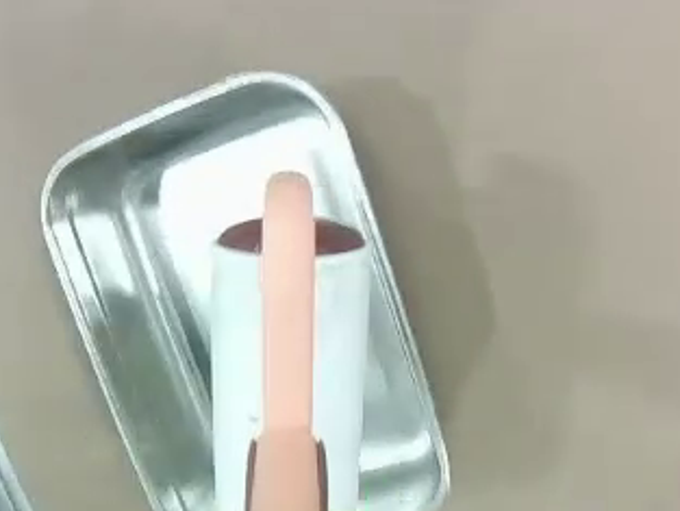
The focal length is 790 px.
Q1. What's the camera depth reading for pixel <539, 190>?
A1. 31.6 cm

Q2. Pixel <303, 370> and pixel <398, 438>: how much farther off is the second one?
A2. 17.0 cm

Q3. the depth at pixel <487, 159>?
A3. 31.9 cm

Q4. Please tell me the depth of pixel <498, 340> as seen from the camera.
A4. 33.0 cm

Q5. depth from camera for pixel <628, 11>
A5. 29.6 cm

